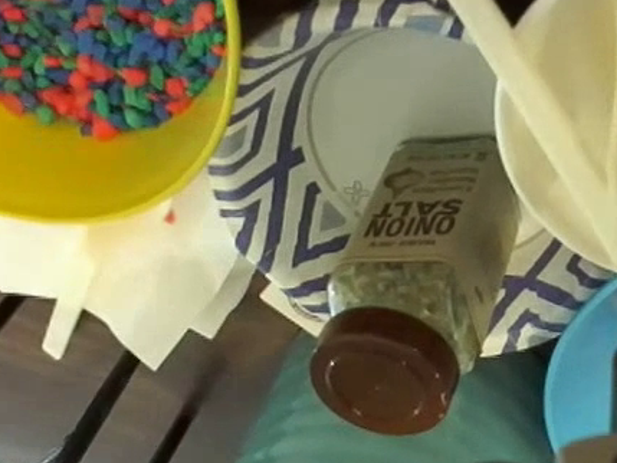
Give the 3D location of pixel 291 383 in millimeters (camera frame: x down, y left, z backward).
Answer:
(64, 6, -446)

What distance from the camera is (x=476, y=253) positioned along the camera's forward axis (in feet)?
1.13

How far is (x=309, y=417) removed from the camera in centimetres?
40.8

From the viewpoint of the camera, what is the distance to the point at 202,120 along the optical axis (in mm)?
362

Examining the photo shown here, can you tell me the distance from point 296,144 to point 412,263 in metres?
0.09

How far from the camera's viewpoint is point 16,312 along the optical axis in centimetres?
54.9

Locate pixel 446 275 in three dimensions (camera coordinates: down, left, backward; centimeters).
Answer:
(1.4, -4.4, -33.1)

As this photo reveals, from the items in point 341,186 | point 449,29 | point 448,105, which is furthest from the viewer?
point 341,186

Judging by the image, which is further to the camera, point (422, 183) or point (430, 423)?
point (422, 183)

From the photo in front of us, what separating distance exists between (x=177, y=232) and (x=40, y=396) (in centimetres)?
18.2

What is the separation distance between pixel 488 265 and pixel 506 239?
23 millimetres

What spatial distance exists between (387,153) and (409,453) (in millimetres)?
114

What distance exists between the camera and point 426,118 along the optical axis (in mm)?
390

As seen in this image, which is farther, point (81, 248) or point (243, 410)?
point (243, 410)

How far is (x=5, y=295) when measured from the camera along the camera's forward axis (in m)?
0.55

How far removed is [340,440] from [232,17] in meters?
0.16

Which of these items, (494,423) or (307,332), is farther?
(307,332)

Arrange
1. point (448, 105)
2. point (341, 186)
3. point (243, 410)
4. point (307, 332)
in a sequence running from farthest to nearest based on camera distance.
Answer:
point (243, 410), point (307, 332), point (341, 186), point (448, 105)

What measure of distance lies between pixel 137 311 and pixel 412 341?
181 millimetres

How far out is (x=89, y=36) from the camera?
38.5cm

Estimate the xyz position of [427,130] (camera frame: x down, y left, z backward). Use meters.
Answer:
(-0.038, -0.045, -0.392)

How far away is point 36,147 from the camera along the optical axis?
409mm

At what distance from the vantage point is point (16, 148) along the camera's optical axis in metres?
0.41
